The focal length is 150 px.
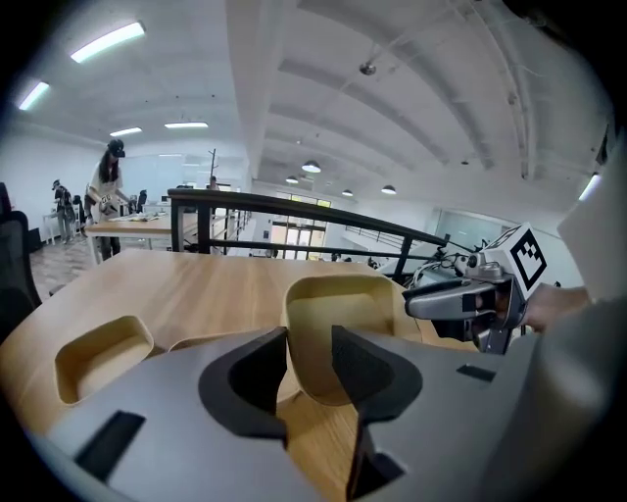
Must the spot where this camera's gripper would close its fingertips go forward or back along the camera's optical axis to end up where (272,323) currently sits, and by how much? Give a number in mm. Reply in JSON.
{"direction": "forward", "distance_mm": 175}

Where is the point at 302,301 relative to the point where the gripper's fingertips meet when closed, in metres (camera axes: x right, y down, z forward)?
(-0.018, -0.006, 0.035)

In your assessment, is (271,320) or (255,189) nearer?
(271,320)

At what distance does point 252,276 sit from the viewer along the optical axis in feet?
1.493

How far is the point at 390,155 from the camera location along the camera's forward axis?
4120 millimetres

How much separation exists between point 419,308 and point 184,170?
6.009 metres

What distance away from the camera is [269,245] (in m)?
0.746

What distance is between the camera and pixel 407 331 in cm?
15.0

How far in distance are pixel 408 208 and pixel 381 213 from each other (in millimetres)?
1237

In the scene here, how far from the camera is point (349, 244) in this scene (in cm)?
733.2

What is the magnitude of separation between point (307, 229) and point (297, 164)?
9.648 feet

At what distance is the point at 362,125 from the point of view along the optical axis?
3.144 meters

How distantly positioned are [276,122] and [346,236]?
5.594 meters

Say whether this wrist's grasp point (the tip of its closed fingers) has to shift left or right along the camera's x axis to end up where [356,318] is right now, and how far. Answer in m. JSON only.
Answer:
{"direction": "right", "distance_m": 0.041}

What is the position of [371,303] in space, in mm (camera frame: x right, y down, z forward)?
(75, 62, 175)

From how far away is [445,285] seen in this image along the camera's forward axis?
17.6 centimetres

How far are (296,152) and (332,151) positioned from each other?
128.2cm

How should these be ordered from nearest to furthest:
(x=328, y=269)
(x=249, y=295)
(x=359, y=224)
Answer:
(x=249, y=295) < (x=328, y=269) < (x=359, y=224)

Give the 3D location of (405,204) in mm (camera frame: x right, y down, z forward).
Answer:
(3784, -2038, 5346)

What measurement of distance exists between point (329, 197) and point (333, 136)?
338.3 centimetres

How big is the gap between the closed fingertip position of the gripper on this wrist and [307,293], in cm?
4.1

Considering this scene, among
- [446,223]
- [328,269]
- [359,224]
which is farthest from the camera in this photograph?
[446,223]

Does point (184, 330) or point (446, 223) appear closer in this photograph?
point (184, 330)

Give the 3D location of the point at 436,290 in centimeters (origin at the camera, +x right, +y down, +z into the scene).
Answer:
(18.9, 5.6, 18.5)

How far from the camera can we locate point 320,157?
485.8cm

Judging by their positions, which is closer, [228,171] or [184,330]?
[184,330]

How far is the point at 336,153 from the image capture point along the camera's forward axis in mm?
4583
